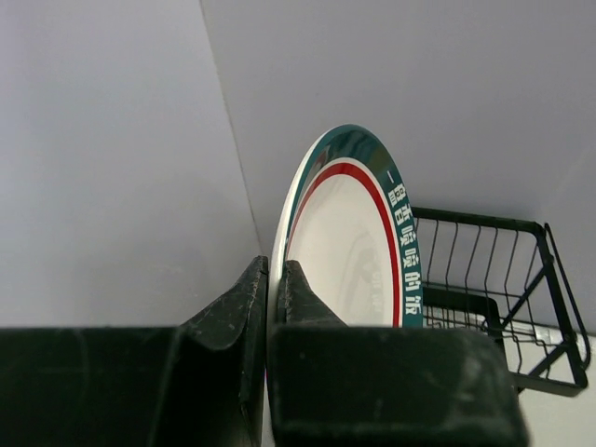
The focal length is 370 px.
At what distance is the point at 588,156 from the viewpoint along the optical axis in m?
0.364

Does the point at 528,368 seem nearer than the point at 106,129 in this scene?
No

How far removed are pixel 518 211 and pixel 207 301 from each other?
396mm

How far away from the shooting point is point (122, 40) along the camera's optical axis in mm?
258

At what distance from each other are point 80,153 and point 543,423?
0.631 meters

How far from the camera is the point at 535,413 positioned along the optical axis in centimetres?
50.2

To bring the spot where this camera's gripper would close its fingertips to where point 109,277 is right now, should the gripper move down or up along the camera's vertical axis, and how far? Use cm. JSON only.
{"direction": "down", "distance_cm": 2.3}

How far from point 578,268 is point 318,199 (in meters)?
0.481

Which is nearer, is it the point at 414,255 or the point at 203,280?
the point at 414,255

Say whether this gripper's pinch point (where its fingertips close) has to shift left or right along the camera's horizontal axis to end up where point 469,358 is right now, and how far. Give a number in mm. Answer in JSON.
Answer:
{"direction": "right", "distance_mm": 21}

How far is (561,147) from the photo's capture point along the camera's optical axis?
0.365 metres

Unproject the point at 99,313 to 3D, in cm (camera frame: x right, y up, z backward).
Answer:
(-14.8, -6.7, -27.9)

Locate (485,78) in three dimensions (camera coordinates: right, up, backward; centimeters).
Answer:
(18.0, 13.7, -33.5)

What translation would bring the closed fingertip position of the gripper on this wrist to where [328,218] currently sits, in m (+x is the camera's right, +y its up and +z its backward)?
(0.025, 0.021, -0.041)

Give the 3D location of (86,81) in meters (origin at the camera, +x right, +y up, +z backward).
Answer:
(-0.132, 0.094, -0.234)

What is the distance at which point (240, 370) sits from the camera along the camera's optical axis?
6.8 centimetres

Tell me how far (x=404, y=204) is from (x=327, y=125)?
194 mm

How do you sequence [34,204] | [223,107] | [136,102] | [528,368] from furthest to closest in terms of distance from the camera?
[528,368] > [223,107] > [136,102] > [34,204]

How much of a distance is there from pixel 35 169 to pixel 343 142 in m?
0.178

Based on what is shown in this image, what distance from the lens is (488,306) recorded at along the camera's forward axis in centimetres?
56.3

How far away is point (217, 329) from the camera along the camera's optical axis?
7.8 centimetres

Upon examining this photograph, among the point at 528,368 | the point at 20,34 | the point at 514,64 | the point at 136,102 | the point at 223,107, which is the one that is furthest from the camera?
the point at 528,368

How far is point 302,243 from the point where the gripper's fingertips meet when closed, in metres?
0.023

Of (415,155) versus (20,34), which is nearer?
(20,34)

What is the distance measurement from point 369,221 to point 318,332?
0.653 feet

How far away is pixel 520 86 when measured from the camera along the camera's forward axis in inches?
13.08

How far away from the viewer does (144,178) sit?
305 mm
